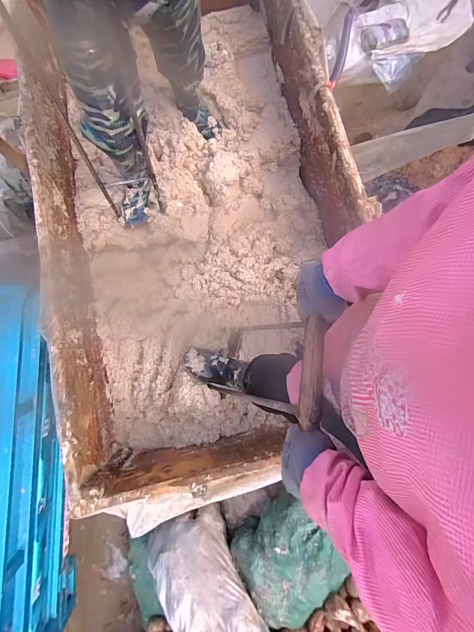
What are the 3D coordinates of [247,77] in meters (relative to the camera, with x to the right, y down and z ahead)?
(0.045, -1.056, 1.299)

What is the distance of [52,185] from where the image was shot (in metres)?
1.012

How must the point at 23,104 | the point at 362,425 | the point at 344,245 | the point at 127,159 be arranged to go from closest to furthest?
the point at 362,425
the point at 344,245
the point at 127,159
the point at 23,104

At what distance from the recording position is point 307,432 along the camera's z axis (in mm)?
568

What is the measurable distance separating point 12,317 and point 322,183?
71.25 inches

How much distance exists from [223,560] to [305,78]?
2.193m

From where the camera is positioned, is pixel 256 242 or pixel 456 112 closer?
pixel 256 242

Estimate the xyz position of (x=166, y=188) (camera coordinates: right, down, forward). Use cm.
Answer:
(-28.2, -51.3, 121.5)

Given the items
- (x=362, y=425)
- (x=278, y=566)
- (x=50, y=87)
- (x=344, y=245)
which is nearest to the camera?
(x=362, y=425)

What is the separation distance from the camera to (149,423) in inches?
47.87

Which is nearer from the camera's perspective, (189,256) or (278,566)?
(189,256)

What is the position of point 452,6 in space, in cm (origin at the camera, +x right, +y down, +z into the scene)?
(132.5, -190.2, 180.6)

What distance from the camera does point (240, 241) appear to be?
122.4cm

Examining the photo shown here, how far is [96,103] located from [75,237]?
53.9 cm

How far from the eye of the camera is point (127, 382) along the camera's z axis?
1.213 meters

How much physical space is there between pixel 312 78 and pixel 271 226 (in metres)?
0.543

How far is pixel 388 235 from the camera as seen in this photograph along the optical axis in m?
0.411

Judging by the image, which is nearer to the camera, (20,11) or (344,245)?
(344,245)

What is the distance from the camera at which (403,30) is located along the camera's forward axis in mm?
1766

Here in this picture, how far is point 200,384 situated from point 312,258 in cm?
63.3

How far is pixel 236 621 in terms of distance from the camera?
164.2 cm

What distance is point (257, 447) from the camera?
39.98 inches

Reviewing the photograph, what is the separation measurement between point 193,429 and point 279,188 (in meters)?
0.984
